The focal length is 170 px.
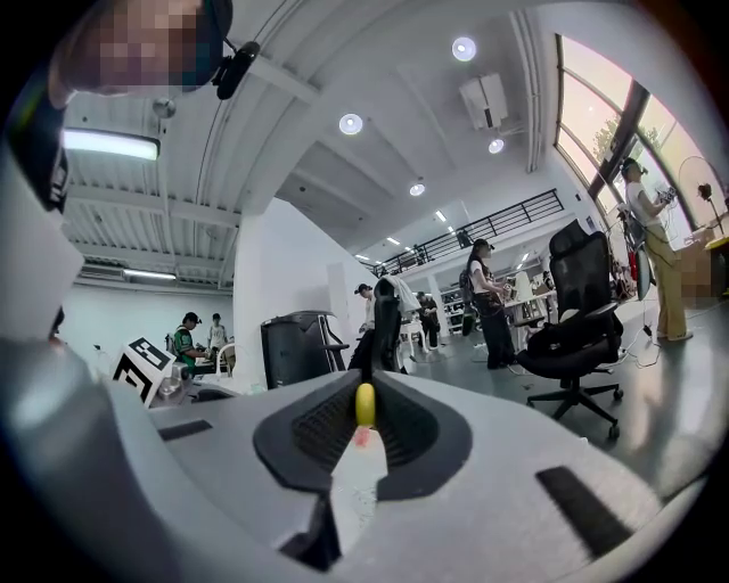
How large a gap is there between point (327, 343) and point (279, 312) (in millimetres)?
1284

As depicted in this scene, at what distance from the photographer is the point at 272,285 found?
2423mm

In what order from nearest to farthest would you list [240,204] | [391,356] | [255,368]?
1. [391,356]
2. [255,368]
3. [240,204]

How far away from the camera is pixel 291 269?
2.800 metres

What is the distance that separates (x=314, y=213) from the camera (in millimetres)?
6057

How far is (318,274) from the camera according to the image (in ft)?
10.754

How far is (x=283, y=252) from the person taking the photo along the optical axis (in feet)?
9.022

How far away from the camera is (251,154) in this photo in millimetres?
1269

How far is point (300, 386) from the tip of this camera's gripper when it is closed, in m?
0.041

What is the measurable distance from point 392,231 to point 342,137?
3.950m

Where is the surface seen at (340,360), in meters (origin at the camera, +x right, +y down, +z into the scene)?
(-0.206, 0.517, 1.103)

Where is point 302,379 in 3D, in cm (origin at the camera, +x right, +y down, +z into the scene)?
(-56.9, 79.8, 127.2)

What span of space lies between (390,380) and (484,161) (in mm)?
6953

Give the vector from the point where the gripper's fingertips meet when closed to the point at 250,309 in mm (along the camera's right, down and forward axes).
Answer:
(-1210, 192, 1408)

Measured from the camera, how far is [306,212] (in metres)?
5.859

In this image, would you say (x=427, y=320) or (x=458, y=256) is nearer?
(x=427, y=320)

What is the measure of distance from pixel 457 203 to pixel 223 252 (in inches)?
266.66

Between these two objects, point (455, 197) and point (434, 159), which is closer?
point (434, 159)

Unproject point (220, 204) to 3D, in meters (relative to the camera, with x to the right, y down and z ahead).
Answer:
(-1.991, -1.074, 1.712)

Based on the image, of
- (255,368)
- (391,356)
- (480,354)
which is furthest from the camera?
(480,354)

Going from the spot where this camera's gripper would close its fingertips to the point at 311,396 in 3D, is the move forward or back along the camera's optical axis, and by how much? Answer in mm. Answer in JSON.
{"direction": "back", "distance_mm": 39}

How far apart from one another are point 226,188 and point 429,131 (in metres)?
4.835

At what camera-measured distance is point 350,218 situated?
6704 mm

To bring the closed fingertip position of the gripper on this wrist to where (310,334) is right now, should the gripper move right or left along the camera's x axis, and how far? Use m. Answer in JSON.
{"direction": "left", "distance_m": 0.530}

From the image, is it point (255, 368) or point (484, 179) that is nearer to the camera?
point (255, 368)

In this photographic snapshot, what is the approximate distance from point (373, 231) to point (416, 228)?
6.011 feet

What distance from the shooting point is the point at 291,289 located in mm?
2694
